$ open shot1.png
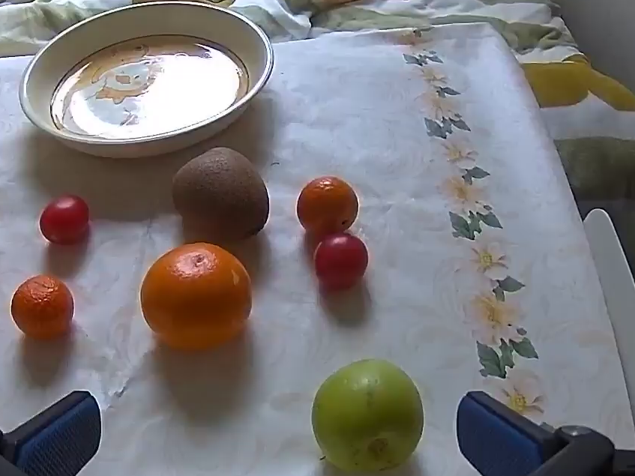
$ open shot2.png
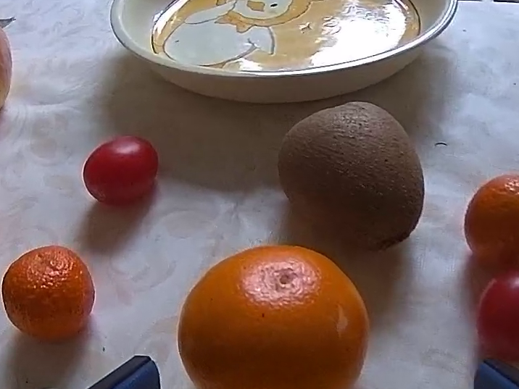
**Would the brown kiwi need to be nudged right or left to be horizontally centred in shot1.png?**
right

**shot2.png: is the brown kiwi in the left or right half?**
right

